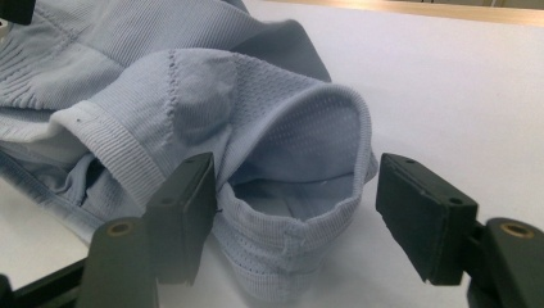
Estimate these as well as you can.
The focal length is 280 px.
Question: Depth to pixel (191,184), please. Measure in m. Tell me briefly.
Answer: Seen from the camera, pixel (191,184) lies at a depth of 0.08 meters.

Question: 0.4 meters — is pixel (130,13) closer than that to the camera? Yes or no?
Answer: Yes

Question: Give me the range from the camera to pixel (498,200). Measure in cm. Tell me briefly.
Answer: Pixel (498,200) has a depth from the camera of 16 centimeters.

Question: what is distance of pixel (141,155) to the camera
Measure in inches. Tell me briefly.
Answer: In camera coordinates, pixel (141,155) has a depth of 4 inches.

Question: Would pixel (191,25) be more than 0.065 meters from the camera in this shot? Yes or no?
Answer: Yes

